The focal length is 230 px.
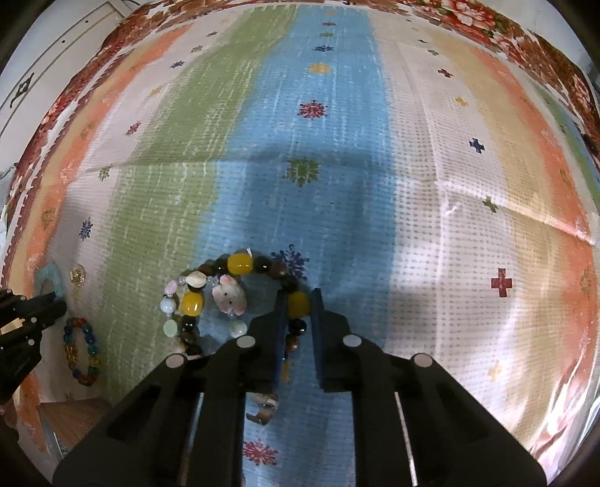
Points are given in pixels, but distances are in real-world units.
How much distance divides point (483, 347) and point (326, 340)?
0.111m

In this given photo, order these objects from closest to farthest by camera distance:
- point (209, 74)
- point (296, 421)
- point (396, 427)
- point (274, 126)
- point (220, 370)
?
point (396, 427) < point (220, 370) < point (296, 421) < point (274, 126) < point (209, 74)

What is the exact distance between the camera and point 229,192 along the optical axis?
0.462ft

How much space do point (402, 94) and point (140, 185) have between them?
9.34 inches

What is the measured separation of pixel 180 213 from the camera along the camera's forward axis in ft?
0.459

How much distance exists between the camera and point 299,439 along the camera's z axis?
9.3 centimetres

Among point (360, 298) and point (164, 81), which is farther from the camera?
point (164, 81)

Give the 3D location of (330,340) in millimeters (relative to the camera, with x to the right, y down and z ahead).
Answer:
(11, 37, 81)

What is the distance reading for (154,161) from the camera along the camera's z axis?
156mm

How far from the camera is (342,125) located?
150mm

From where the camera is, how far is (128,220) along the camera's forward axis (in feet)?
0.469

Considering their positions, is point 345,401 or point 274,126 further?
point 274,126

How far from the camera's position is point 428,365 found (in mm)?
61

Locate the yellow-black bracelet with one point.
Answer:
(240,264)

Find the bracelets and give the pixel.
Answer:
[240,296]

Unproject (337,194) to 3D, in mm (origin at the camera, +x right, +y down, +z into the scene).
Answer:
(22, -29, 135)

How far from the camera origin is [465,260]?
117 mm

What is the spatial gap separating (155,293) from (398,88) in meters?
0.256

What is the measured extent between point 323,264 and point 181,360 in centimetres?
8.5
